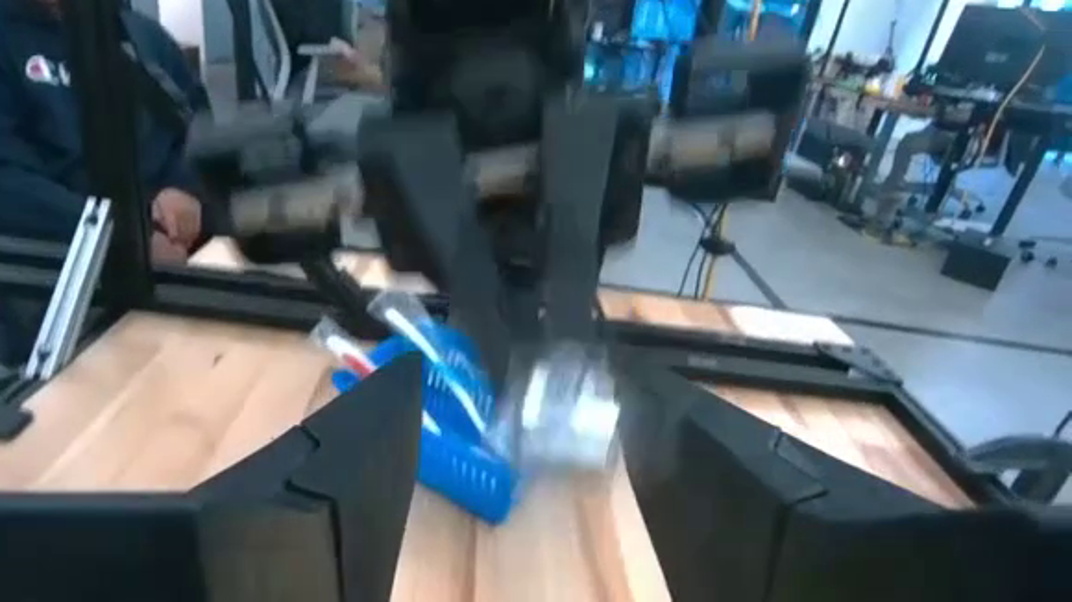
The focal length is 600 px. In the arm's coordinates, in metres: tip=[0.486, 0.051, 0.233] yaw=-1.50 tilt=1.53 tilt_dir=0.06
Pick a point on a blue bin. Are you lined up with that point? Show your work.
Blue bin: at (466, 471)
Where the gripper would land if lowered straight down: below the picture
Error right in the picture ~ 0.010 m
Error up in the picture ~ 0.202 m
Picture right, in the arm's axes = (cos(yaw), sin(yaw)) = (cos(-1.50), sin(-1.50)) = (0.071, -0.997)
Picture up, in the arm's axes = (-sin(yaw), cos(yaw)) = (0.997, 0.071)
Move = error right * picture right + error up * picture up = 0.010 * (0.071, -0.997) + 0.202 * (0.997, 0.071) = (0.202, 0.004) m
New position = tip + move = (0.486, 0.051) + (0.202, 0.004) = (0.688, 0.055) m
Distance to move = sqrt(0.202**2 + 0.004**2) = 0.202 m
Lined up (within 0.02 m)? 0.202 >= 0.02, so no
